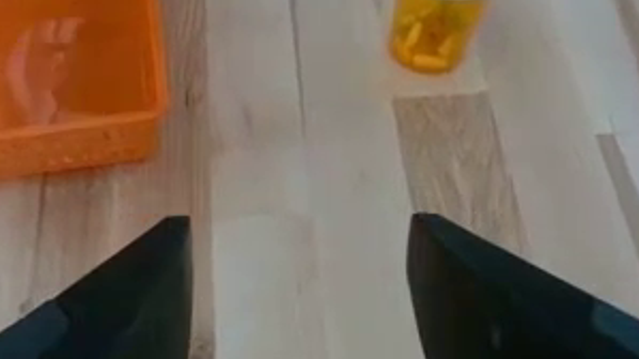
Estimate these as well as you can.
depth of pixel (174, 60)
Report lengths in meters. ~0.337 meters
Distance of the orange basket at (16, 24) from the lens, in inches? ~13.3 inches
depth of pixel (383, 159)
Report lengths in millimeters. ~320 millimeters
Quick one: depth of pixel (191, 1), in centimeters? ~35.4 centimeters
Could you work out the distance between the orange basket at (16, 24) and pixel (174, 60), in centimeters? ~8.7 centimeters
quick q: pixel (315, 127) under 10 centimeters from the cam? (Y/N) N
